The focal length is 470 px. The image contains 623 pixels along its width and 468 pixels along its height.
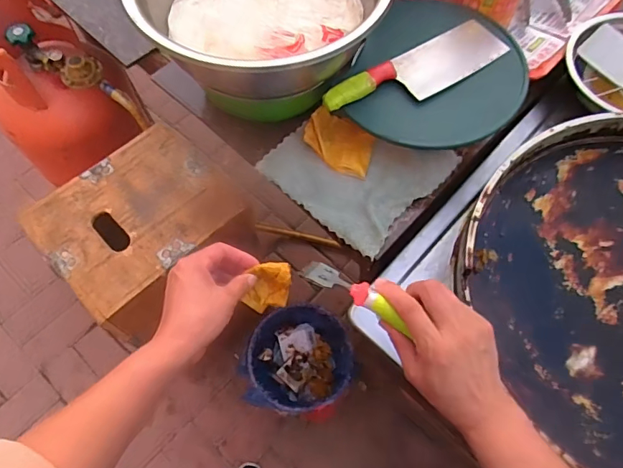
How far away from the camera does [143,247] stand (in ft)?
2.511

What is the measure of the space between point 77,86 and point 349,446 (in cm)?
111.2

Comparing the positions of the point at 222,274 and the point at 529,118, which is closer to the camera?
the point at 222,274

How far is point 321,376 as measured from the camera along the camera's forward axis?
1186 mm

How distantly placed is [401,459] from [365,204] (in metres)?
0.868

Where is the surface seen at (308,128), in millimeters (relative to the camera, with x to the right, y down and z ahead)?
(-5, -173, 764)

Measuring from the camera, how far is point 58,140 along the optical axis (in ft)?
3.725

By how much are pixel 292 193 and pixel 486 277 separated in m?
0.314

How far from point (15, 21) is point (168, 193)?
602mm

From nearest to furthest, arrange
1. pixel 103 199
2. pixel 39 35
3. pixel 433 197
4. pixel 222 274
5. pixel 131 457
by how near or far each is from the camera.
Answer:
pixel 222 274
pixel 433 197
pixel 103 199
pixel 39 35
pixel 131 457

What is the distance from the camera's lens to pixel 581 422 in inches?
23.36

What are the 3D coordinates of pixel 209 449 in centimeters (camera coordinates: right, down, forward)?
(-27.3, 57.9, 125.6)

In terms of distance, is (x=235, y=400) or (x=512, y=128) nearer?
(x=512, y=128)

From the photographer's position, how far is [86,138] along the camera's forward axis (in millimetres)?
1141

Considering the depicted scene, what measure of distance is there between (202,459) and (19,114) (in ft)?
3.190

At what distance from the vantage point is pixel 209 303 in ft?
1.368

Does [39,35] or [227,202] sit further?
[39,35]

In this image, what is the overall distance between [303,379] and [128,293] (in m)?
0.558

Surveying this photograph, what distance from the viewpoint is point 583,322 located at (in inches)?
25.37

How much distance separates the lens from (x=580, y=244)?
691 millimetres

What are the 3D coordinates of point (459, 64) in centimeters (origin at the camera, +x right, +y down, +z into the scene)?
(23.2, -26.4, 73.0)

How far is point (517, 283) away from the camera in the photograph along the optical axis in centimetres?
66.9

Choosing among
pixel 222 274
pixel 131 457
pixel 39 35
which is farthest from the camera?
pixel 131 457
